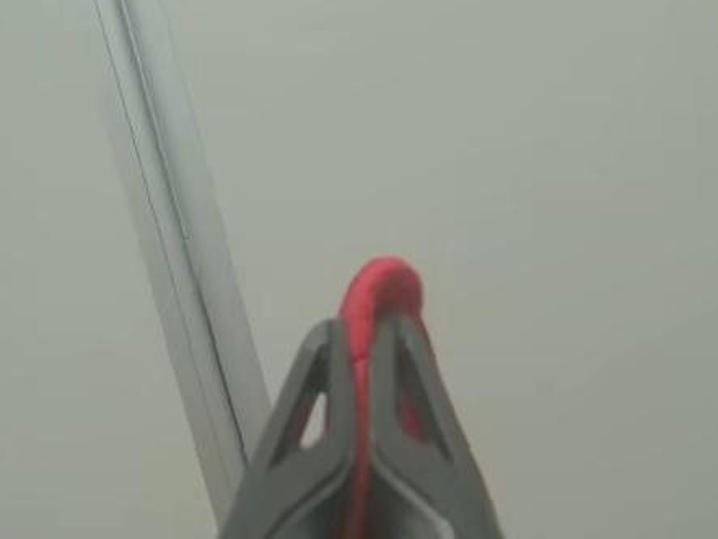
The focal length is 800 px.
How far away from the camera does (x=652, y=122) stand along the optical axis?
64.3 centimetres

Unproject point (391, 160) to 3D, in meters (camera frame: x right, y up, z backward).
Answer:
(0.025, 0.089, -0.657)

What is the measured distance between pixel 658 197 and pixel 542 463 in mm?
230

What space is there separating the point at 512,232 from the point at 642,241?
102 millimetres

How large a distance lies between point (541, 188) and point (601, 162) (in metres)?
0.052

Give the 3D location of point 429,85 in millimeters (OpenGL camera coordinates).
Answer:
(55, 150, -656)

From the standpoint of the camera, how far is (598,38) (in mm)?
647

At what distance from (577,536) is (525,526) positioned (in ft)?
0.134

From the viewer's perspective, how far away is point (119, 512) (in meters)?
0.663

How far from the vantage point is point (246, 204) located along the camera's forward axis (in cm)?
66.4

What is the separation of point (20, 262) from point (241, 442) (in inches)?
9.53

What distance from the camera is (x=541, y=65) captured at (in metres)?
0.650

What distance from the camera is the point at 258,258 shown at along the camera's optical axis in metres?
0.662

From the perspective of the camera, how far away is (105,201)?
26.34 inches

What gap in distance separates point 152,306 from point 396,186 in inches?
8.90

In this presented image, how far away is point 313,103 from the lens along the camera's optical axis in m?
0.662

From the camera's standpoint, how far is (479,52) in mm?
653

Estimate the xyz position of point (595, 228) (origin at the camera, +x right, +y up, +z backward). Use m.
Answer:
(0.187, 0.033, -0.644)
